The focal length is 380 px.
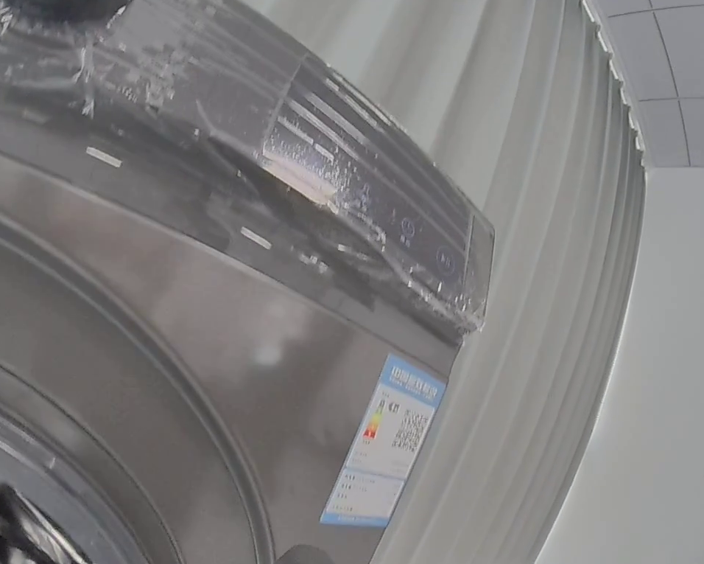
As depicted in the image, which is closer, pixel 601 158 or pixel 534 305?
pixel 534 305

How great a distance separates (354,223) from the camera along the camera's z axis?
0.190 meters

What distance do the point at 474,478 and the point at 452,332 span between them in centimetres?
107.7

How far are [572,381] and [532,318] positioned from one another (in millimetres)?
677

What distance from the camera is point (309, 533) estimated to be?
0.619 ft

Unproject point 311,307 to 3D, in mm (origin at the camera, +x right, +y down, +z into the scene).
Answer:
(-19, 12, 186)

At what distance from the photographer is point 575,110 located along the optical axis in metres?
1.414

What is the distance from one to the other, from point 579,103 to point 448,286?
5.589 feet

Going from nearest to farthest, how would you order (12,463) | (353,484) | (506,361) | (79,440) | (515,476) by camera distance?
1. (12,463)
2. (79,440)
3. (353,484)
4. (506,361)
5. (515,476)

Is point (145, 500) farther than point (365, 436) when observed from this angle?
No

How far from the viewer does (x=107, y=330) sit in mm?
133

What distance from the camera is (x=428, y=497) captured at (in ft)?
3.177

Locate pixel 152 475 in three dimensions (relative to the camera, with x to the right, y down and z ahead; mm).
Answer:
(-92, 85, 145)

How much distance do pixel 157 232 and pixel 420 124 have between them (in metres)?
0.814

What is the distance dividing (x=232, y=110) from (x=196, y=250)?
0.061m

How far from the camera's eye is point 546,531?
1.760 meters

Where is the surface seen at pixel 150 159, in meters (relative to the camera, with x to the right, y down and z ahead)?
(-0.075, -0.051, 0.138)

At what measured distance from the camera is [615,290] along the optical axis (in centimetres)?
190.4

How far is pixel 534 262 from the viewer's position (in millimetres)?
1187

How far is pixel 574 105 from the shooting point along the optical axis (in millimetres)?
1413

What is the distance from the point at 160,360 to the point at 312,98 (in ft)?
0.468

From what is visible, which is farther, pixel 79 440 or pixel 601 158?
pixel 601 158

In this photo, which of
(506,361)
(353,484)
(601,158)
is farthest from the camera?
(601,158)
